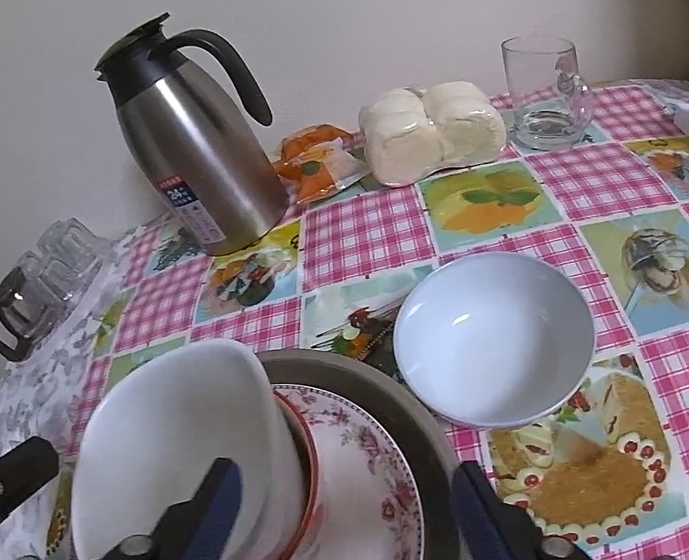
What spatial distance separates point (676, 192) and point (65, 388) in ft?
2.372

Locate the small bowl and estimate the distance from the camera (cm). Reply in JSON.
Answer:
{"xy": [494, 341], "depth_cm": 24.7}

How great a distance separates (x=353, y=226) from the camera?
0.403 metres

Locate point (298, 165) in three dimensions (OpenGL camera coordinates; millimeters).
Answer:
(-51, 133, -454)

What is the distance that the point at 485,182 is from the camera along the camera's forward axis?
1.252ft

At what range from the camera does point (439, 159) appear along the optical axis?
40.2cm

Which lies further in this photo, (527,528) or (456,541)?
(456,541)

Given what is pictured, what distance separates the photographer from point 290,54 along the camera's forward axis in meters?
0.502

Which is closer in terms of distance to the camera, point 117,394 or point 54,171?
point 117,394

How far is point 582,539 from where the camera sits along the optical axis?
0.520 ft

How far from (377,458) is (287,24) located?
52.8cm

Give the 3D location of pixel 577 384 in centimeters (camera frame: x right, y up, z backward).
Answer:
(11.4, -4.6, -17.1)

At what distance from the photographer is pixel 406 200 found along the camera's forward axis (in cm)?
40.1

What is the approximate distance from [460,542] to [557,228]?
0.266 metres

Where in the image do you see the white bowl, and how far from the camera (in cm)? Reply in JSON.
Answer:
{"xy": [175, 448], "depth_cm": 17.1}

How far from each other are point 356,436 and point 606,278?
0.723 ft

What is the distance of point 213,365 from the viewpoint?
16.8cm

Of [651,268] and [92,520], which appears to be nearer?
[92,520]

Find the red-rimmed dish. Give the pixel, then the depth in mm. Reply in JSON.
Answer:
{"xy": [307, 467], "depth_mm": 152}

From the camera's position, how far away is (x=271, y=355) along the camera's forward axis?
248mm

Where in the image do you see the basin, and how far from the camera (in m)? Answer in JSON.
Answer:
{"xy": [428, 441], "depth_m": 0.182}
